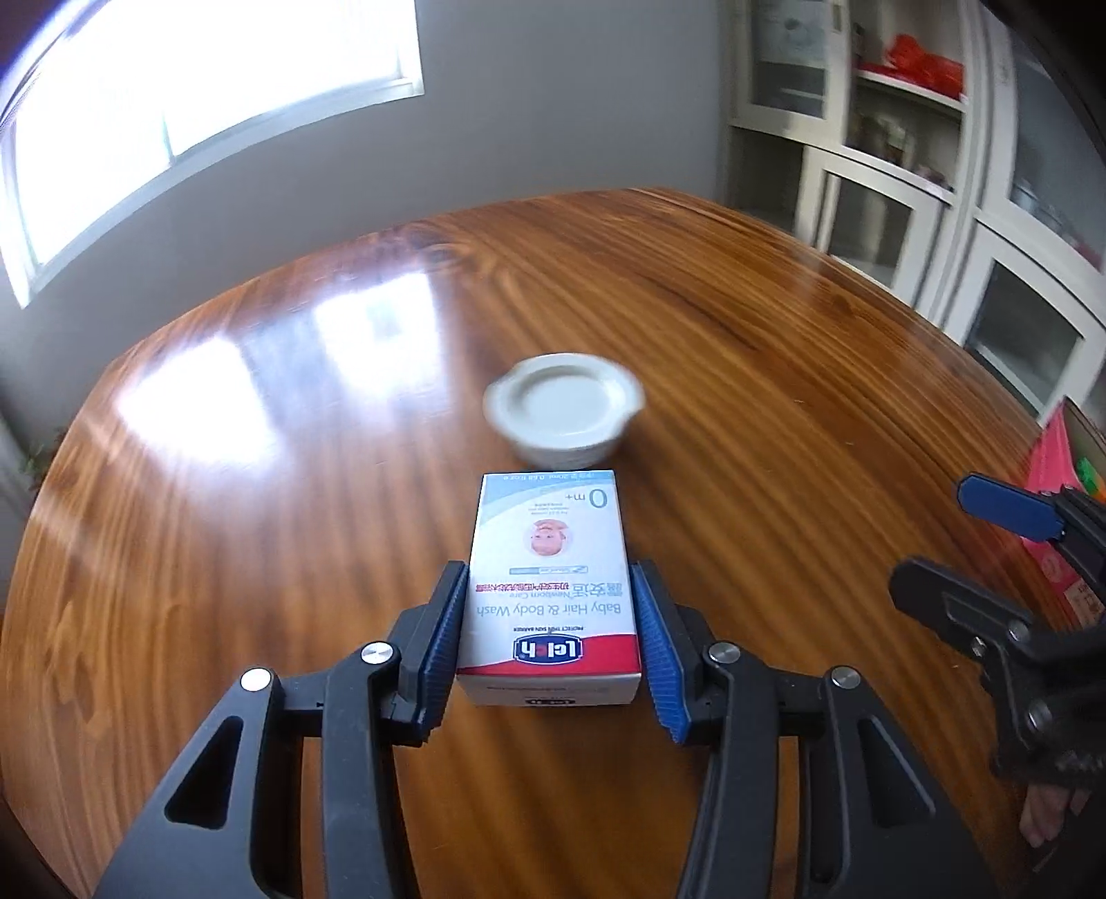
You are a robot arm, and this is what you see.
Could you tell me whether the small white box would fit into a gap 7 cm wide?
Yep
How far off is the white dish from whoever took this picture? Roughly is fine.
19 cm
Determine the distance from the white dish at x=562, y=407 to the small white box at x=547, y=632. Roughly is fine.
11 cm
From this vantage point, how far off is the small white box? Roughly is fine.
10 cm
